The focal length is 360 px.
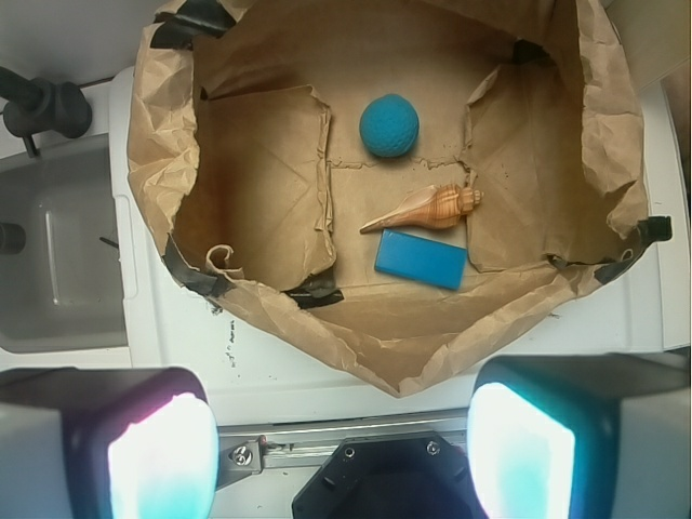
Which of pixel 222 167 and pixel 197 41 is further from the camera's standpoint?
pixel 222 167

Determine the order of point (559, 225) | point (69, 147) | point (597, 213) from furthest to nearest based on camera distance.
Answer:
1. point (69, 147)
2. point (559, 225)
3. point (597, 213)

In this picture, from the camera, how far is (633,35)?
0.22m

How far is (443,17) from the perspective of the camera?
0.772 ft

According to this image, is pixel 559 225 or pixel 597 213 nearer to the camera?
pixel 597 213

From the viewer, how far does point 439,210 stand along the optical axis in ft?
0.78

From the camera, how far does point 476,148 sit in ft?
0.84

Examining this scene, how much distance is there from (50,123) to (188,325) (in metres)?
0.20

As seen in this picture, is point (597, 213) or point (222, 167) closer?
point (597, 213)

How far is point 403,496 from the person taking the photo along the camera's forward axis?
0.764 ft

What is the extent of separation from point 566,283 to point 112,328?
33.6cm

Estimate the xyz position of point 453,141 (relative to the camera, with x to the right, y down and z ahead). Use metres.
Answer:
(0.093, -0.092, 0.262)

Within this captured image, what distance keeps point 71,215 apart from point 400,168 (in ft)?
1.05

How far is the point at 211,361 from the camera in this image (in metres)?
0.28

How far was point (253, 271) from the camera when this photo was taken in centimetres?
26.8

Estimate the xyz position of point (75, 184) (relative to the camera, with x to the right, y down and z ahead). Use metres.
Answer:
(-0.243, -0.077, 0.328)

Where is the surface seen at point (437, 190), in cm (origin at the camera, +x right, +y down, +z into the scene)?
(7.4, -5.1, 24.4)

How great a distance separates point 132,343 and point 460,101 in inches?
12.44

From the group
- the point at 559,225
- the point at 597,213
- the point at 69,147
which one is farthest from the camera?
the point at 69,147

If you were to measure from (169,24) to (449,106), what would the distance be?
194mm

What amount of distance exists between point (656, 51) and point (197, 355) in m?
0.40

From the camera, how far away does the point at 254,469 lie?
265 mm

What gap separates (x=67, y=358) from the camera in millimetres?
303
